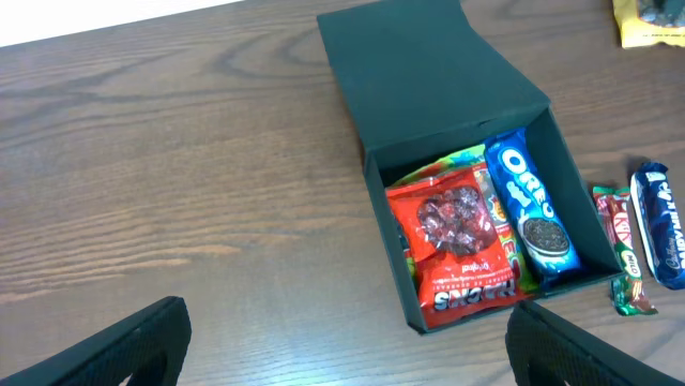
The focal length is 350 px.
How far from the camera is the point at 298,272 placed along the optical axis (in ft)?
1.311

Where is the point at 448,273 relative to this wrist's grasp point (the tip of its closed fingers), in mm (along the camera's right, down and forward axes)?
(101, 44, 239)

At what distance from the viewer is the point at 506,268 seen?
34.5 centimetres

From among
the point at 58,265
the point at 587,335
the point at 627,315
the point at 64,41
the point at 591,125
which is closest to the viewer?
the point at 587,335

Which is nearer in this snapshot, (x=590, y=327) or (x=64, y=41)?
(x=590, y=327)

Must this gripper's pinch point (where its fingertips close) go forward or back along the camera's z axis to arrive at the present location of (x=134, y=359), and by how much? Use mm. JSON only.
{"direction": "back", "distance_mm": 22}

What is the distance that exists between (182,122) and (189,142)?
0.030 meters

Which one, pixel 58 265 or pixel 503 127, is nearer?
pixel 503 127

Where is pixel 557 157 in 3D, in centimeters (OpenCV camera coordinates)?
(22.2, -3.8, 36.1)

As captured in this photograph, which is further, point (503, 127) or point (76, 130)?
point (76, 130)

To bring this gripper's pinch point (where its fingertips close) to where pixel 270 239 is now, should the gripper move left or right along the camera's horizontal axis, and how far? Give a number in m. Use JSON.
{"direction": "left", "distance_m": 0.087}

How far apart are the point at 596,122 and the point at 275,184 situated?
1.359 ft

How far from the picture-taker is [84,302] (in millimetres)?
395

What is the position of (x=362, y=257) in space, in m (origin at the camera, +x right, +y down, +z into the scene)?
(0.020, 0.075, 0.403)

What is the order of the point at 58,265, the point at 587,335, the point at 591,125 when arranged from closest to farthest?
1. the point at 587,335
2. the point at 58,265
3. the point at 591,125

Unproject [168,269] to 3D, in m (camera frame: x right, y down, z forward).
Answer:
(-0.206, 0.089, 0.403)

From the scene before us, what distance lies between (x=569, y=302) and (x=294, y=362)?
0.313 metres

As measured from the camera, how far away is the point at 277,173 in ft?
1.411

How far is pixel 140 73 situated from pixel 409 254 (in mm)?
426

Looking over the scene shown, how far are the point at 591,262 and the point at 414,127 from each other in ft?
0.734

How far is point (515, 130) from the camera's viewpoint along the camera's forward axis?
39.7 centimetres

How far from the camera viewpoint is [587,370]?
0.212 ft

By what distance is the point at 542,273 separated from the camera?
353 mm

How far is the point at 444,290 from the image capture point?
33.4cm

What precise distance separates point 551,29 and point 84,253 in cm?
66.9

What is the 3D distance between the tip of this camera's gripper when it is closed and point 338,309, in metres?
0.310

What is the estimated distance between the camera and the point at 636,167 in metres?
0.423
